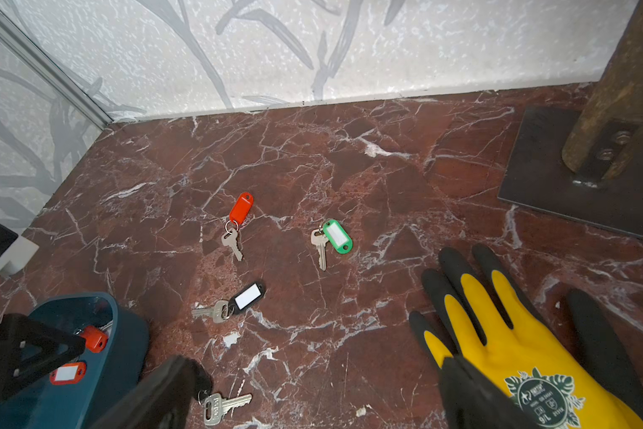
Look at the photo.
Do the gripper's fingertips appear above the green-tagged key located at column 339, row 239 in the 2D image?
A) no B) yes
A
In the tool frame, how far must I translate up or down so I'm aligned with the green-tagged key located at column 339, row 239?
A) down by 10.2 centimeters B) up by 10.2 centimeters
A
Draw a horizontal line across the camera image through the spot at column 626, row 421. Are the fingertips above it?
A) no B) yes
B
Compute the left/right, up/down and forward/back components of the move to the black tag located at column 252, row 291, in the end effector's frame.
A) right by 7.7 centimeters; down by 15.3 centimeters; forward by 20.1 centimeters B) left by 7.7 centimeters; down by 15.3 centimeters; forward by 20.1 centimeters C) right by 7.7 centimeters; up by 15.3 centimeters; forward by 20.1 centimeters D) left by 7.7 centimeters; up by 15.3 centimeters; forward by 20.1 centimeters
B
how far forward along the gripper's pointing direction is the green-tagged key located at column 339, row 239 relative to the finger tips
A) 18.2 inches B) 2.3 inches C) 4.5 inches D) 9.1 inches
D
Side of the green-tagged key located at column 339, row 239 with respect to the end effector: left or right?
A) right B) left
A
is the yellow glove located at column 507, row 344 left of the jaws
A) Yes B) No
B
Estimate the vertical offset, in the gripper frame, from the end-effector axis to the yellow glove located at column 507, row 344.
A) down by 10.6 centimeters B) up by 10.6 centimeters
A
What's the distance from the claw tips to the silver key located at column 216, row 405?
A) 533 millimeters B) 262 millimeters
B
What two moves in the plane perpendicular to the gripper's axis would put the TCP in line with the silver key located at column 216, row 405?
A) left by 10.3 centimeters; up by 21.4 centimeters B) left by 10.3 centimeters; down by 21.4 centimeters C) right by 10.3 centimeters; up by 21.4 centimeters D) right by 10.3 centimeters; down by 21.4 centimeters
B
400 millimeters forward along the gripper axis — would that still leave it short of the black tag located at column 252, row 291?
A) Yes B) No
B
